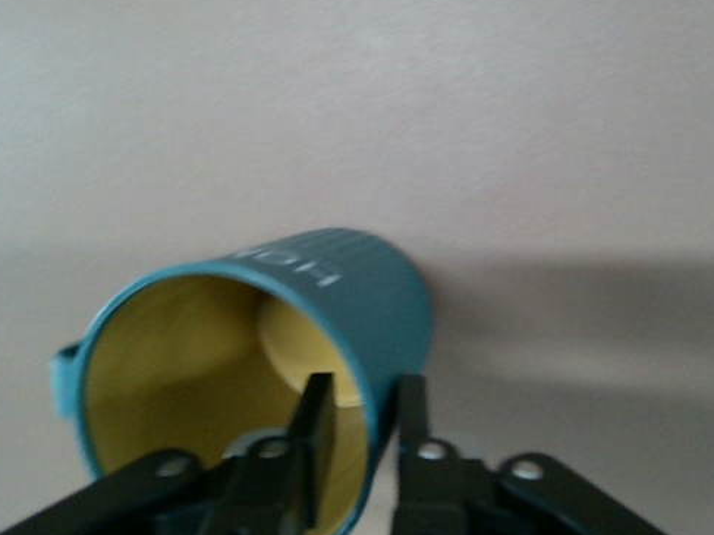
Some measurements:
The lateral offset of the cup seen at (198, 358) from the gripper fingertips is 6 centimeters to the left.
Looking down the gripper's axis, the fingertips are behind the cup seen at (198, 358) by 4 centimeters.
